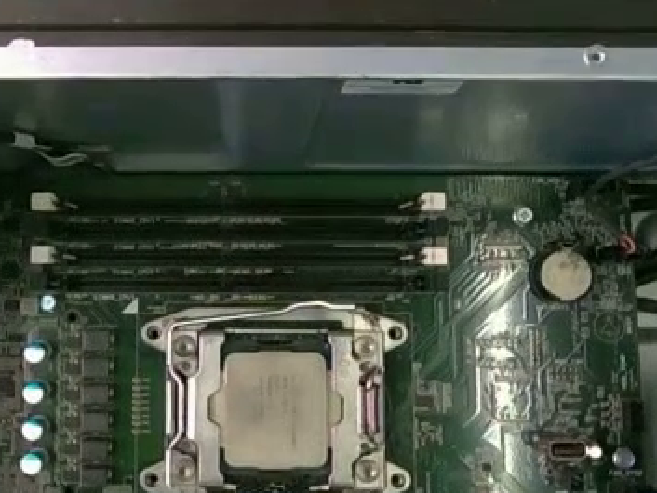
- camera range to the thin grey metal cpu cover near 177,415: 0.28m.
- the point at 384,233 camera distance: 0.29m.
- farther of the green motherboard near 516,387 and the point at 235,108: The green motherboard near 516,387.
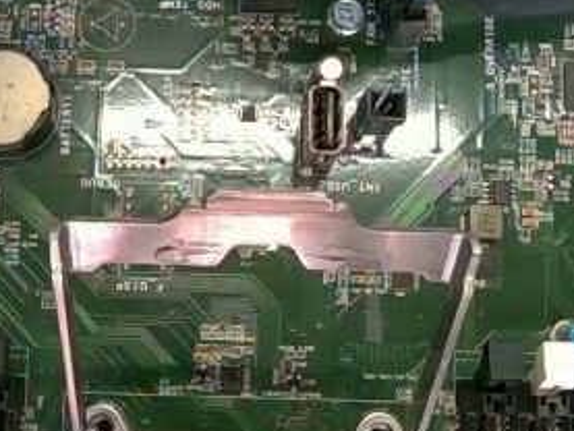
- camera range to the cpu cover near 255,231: 0.12m.
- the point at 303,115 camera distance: 0.17m.
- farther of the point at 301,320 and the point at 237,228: The point at 301,320.
